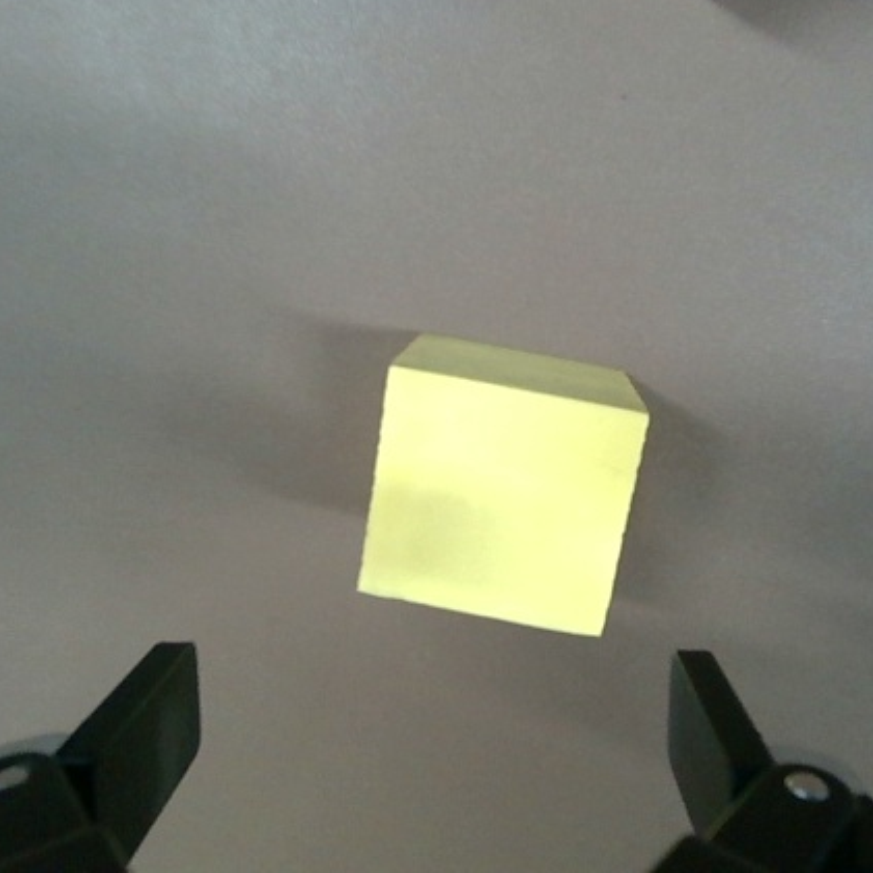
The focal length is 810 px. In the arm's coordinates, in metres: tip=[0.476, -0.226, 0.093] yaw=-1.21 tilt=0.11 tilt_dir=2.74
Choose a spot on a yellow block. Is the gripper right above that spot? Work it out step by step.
Yellow block: at (504, 511)
Spot straight below the gripper: (456, 604)
Error right in the picture ~ 0.013 m
Error up in the picture ~ 0.025 m
Picture right, in the arm's axes = (cos(yaw), sin(yaw)) = (cos(-1.21), sin(-1.21)) = (0.353, -0.936)
Picture up, in the arm's axes = (-sin(yaw), cos(yaw)) = (0.936, 0.353)
Move = error right * picture right + error up * picture up = 0.013 * (0.353, -0.936) + 0.025 * (0.936, 0.353) = (0.028, -0.003) m
New position = tip + move = (0.476, -0.226) + (0.028, -0.003) = (0.504, -0.229) m
Length of the move = sqrt(0.028**2 + (-0.003)**2) = 0.028 m
Lined up (within 0.02 m)? 0.028 >= 0.02, so no
